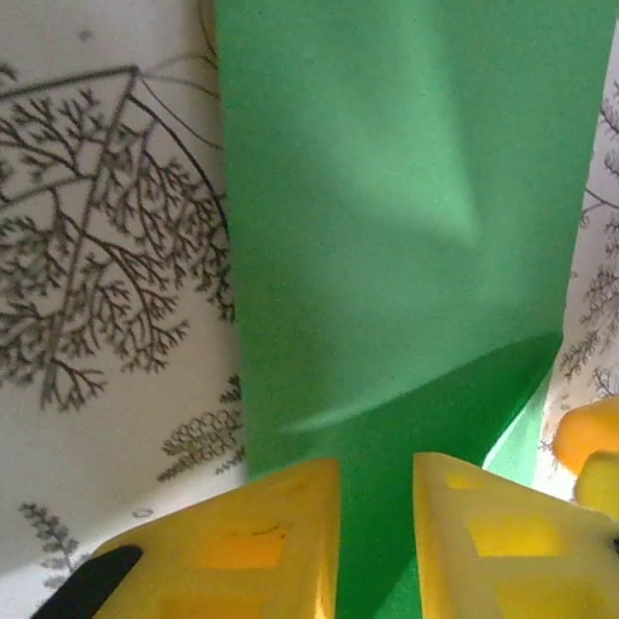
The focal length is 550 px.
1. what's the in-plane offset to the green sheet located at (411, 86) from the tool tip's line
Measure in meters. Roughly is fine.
right: 0.01; up: 0.06
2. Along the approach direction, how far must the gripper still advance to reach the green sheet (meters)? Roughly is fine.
0.03
